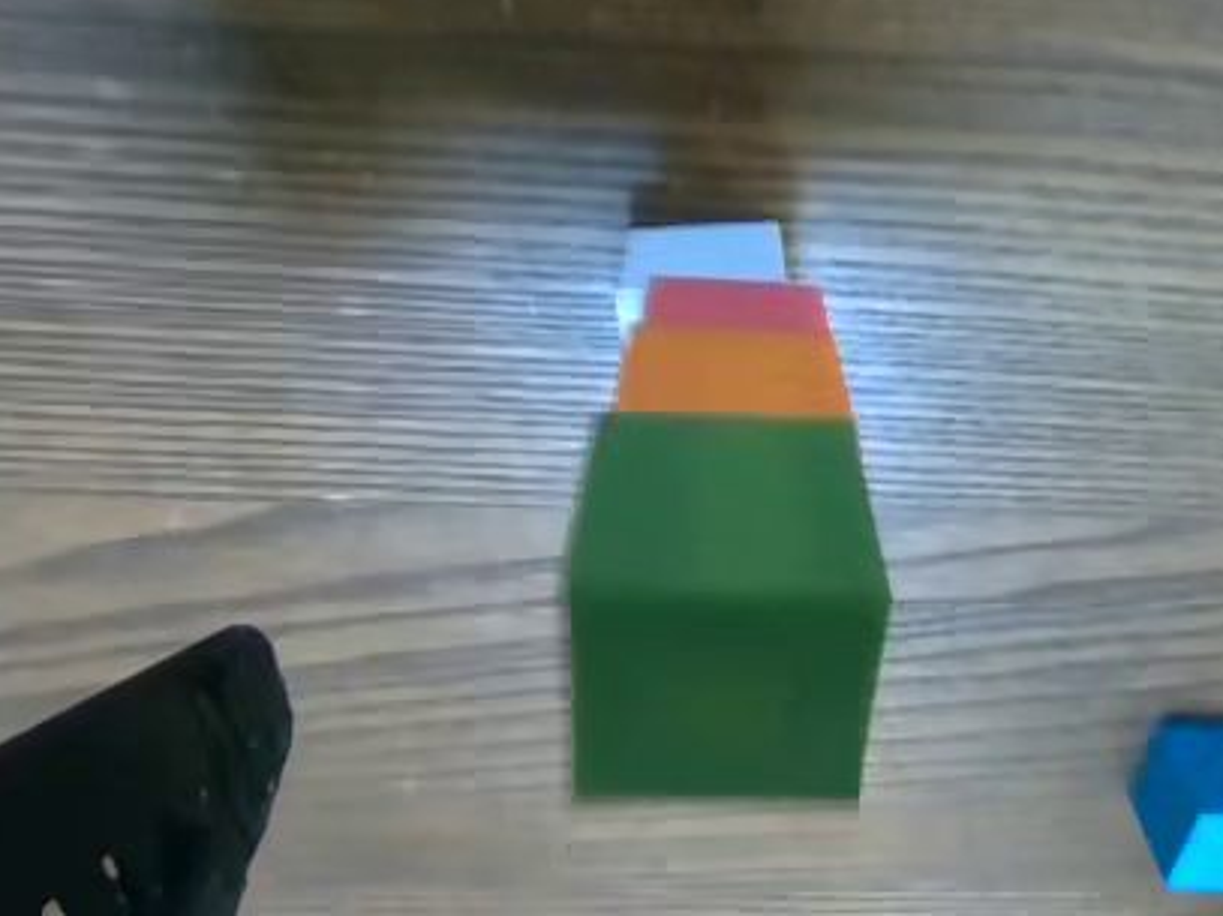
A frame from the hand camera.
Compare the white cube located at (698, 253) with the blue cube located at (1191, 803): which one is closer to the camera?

white cube

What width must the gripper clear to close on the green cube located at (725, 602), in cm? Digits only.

2.6

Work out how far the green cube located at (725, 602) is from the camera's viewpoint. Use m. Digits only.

0.079

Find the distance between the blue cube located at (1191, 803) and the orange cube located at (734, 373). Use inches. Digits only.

6.8

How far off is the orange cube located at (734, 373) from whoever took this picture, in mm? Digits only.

108

